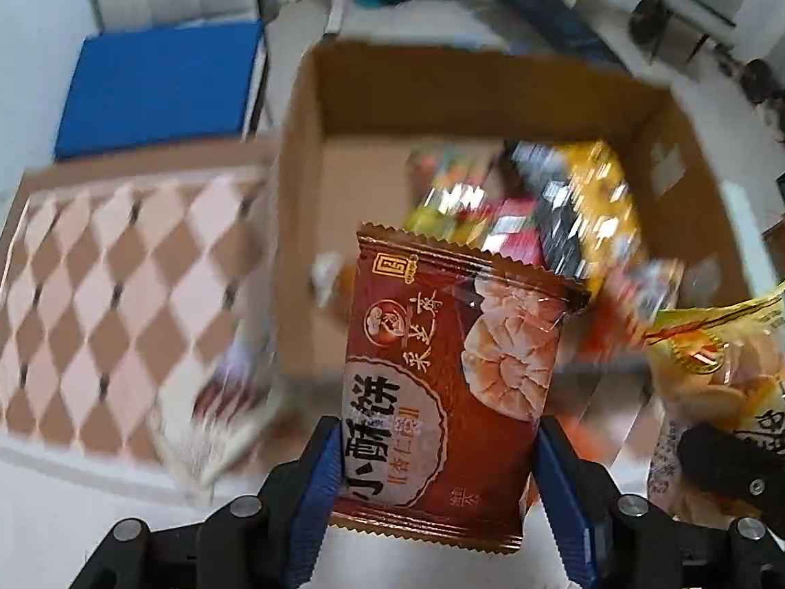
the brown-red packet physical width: 5.3 cm
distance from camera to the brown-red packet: 10.7 cm
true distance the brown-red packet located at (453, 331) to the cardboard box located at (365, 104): 31.1 cm
